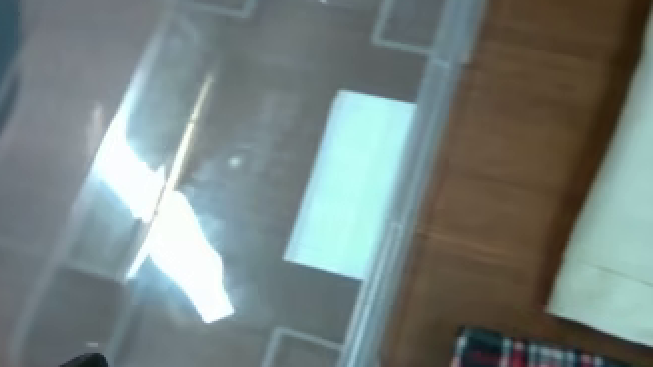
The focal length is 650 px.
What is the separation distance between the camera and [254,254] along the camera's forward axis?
438 mm

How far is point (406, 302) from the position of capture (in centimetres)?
40.5

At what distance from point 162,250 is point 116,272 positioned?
0.110 ft

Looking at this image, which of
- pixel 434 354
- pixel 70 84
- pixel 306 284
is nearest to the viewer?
pixel 434 354

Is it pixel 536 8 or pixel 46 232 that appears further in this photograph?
pixel 46 232

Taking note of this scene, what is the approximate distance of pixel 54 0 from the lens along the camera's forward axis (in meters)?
0.426

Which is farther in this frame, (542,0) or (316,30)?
(316,30)

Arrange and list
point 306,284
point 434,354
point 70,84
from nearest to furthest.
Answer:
point 434,354 < point 306,284 < point 70,84

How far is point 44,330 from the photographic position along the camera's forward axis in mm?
467

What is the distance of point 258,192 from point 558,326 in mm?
212

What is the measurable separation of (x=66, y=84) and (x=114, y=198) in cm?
8.2

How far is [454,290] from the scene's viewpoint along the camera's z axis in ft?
1.308

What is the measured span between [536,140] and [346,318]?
16.6 cm

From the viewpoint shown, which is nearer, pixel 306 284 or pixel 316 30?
pixel 306 284

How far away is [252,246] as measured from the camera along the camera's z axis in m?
0.440

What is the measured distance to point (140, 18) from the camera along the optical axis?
486 millimetres

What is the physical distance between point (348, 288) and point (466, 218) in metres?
0.086

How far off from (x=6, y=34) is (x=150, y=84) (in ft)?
0.353

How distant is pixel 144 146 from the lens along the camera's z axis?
48.3 centimetres

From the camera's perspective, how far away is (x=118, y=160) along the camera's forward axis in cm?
48.4

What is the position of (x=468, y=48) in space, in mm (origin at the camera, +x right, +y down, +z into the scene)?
(98, -92, 432)

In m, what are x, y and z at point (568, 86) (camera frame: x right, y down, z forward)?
(0.161, -0.065, 0.411)

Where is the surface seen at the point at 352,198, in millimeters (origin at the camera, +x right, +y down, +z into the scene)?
(19, 10, 427)
